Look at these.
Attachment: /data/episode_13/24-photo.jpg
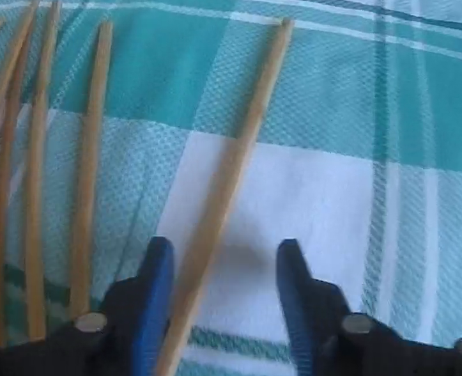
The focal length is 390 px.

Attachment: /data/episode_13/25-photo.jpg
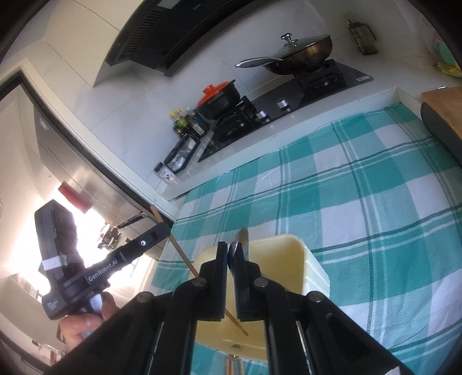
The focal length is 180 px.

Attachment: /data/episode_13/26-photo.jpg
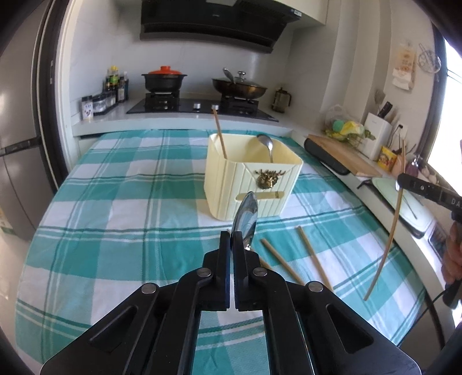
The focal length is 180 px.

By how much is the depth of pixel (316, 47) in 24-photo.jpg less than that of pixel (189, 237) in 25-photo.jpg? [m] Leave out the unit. 0.363
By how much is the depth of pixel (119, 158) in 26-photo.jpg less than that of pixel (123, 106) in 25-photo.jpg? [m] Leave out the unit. 0.323
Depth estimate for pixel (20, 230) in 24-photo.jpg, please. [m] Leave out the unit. 0.143
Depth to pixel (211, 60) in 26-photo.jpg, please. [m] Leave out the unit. 0.975
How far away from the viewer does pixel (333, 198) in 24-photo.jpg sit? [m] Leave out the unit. 0.145
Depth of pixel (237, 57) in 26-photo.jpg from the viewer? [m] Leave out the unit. 0.994
